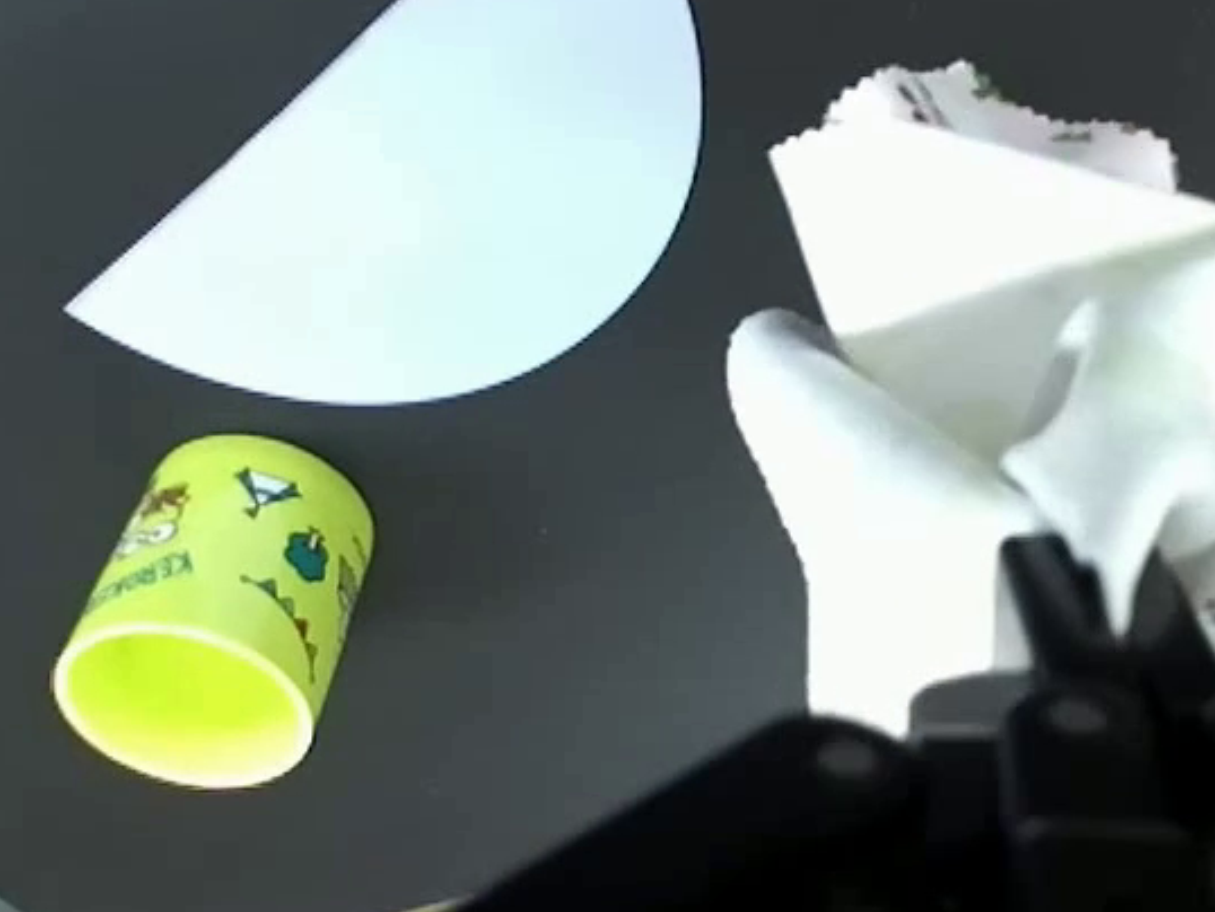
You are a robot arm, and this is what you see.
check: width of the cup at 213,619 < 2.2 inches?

No.

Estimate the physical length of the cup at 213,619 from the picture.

5.0 inches.

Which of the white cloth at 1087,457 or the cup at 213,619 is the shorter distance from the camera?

The white cloth.

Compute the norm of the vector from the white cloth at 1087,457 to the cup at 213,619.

17.4 inches.

